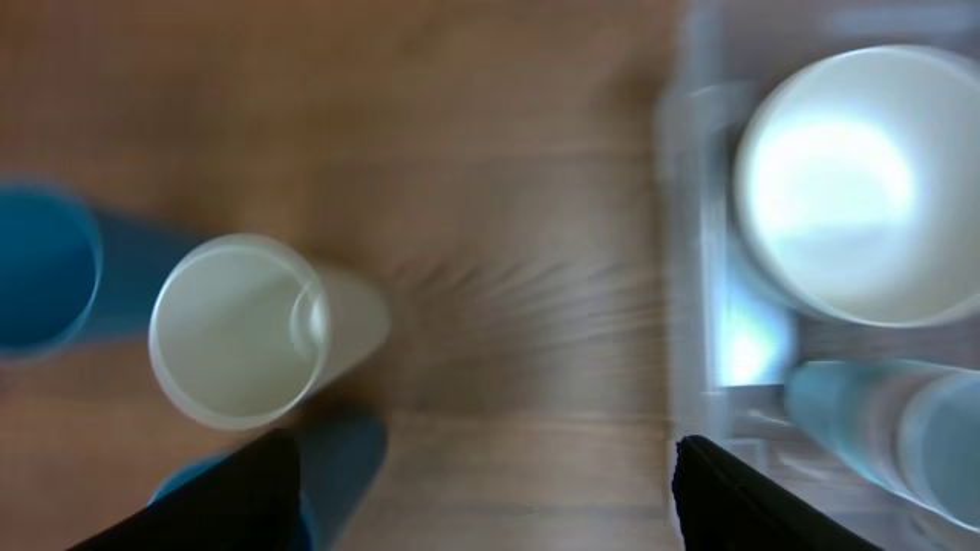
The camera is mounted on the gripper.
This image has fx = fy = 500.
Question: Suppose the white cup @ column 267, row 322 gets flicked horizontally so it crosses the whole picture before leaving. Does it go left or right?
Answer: right

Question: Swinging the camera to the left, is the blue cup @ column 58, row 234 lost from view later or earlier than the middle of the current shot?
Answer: later

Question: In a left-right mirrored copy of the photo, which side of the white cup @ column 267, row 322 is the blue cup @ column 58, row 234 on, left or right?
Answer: right

